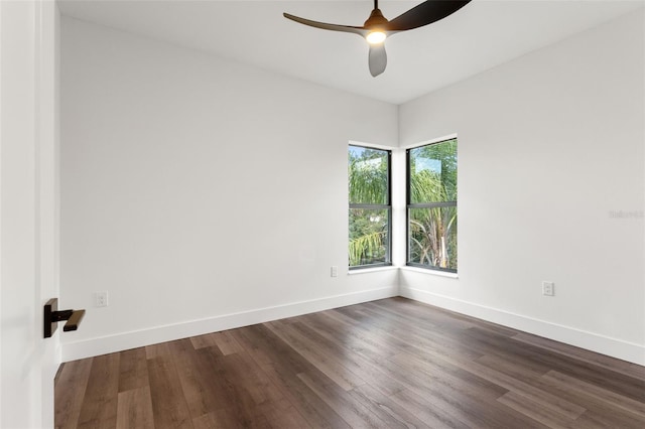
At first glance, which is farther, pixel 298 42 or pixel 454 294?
pixel 454 294

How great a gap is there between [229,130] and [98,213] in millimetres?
1345

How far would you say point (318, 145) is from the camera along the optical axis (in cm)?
371

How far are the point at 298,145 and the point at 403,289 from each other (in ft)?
7.85

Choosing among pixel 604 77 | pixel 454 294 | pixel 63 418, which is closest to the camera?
pixel 63 418

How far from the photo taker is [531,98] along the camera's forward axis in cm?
298

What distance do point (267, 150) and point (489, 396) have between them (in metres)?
2.79

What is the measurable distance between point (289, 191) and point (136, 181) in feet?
4.79

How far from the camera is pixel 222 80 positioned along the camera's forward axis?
122 inches

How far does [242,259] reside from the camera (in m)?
3.18

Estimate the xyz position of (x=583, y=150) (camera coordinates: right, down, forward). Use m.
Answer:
(2.20, -0.54, 2.66)

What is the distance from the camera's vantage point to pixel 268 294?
334cm

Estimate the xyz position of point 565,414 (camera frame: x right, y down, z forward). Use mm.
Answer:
(1377, 1132, 1779)

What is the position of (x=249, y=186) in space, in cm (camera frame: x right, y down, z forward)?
(-75, -28, 322)

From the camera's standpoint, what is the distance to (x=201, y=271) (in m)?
2.96

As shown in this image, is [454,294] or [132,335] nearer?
[132,335]

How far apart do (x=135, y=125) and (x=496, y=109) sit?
3471 millimetres

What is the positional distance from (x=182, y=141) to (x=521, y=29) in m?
3.07

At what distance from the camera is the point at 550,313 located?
286cm

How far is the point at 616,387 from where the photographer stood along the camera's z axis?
2.06 m

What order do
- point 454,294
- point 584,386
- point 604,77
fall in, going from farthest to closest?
1. point 454,294
2. point 604,77
3. point 584,386

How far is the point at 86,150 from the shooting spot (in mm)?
2498

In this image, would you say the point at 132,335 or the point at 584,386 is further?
the point at 132,335
